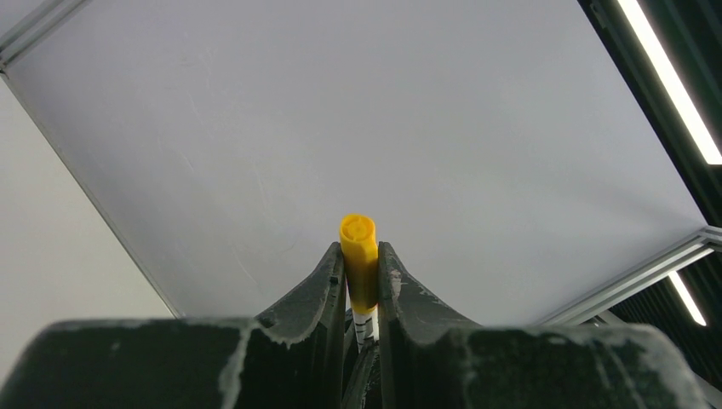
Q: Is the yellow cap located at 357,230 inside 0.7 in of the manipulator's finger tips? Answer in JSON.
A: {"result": false}
